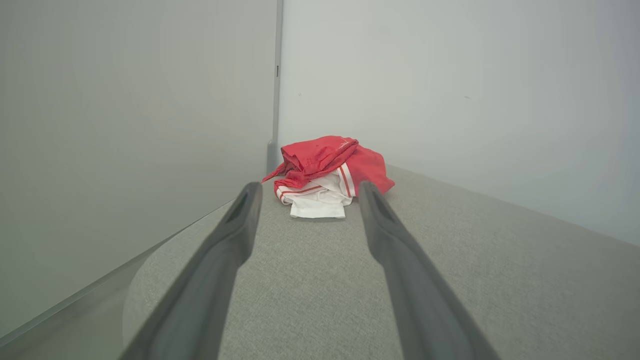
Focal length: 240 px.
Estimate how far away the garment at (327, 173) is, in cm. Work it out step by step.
Physical size ≈ 16.8 cm
Opposite edges: (281, 201), (368, 149)
Size in the image = sqrt((368 - 281)^2 + (201 - 149)^2) = 101 px
Distance = focal length * physical size / size in the image = 240 * 16.8 / 101 = 39.9 cm
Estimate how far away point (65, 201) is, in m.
0.47
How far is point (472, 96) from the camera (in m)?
0.60
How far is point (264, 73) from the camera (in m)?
0.82
